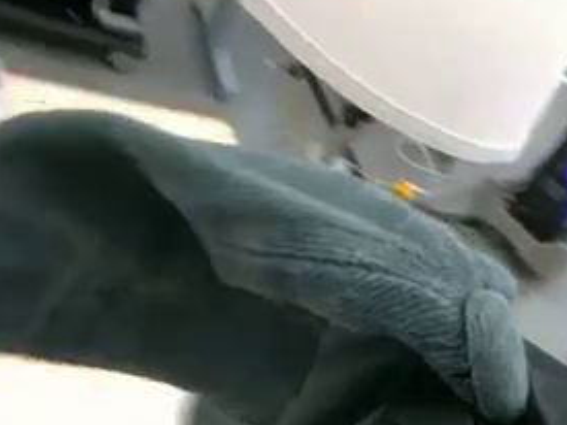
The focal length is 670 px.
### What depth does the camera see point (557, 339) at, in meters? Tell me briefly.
The z-distance from the camera to point (557, 339) is 2.527 meters.

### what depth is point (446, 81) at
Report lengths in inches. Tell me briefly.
From the viewpoint of this photo, point (446, 81) is 16.5 inches away.

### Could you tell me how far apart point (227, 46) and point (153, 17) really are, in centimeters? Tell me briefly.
Measured in 3D, the distance from point (227, 46) to point (153, 17) is 30.4 centimeters.

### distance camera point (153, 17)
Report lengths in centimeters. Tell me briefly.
Point (153, 17) has a depth from the camera of 283.9 centimeters.

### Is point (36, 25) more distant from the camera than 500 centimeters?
nope

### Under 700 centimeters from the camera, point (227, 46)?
yep

